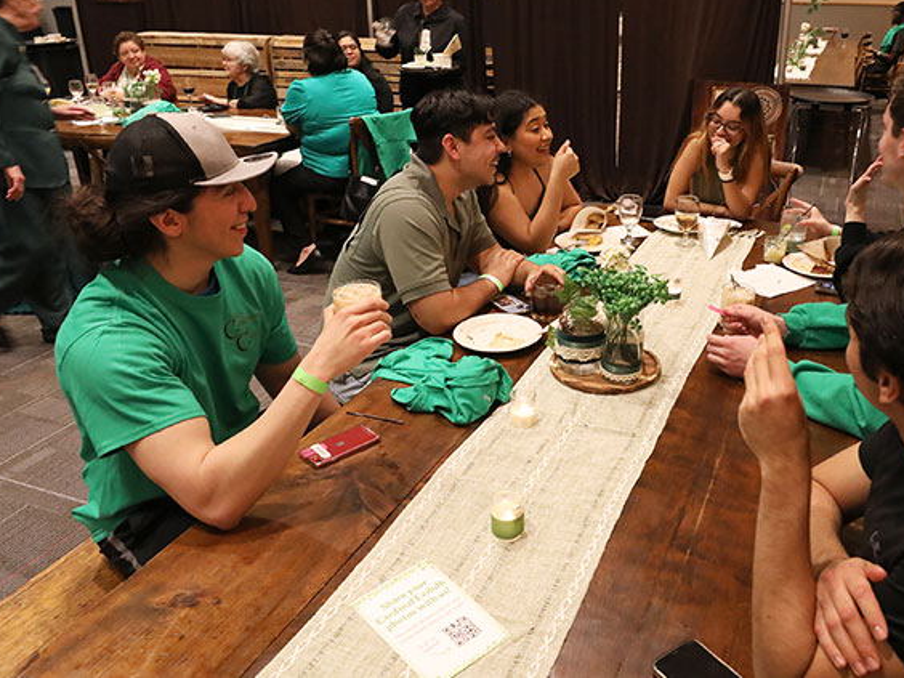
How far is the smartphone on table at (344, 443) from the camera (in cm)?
151.1
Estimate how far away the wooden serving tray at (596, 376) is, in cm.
178.1
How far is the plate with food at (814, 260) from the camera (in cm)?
252.0
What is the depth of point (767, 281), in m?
2.395
